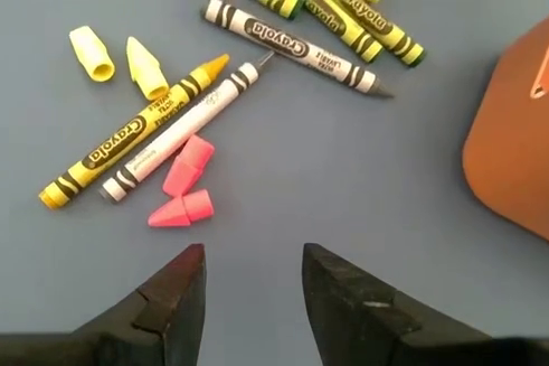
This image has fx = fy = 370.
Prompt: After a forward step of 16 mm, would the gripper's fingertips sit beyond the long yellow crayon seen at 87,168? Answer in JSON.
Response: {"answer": false}

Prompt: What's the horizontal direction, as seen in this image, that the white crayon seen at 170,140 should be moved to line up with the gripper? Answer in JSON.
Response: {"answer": "right"}

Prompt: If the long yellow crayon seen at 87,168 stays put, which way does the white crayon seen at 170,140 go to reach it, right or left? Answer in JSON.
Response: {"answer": "left"}

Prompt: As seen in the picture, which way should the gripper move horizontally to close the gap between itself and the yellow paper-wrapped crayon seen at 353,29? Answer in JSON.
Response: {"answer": "right"}

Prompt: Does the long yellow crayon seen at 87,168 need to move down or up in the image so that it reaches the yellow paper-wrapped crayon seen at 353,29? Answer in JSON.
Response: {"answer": "up"}

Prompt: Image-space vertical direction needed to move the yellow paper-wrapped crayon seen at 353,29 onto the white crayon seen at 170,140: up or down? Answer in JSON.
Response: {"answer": "down"}

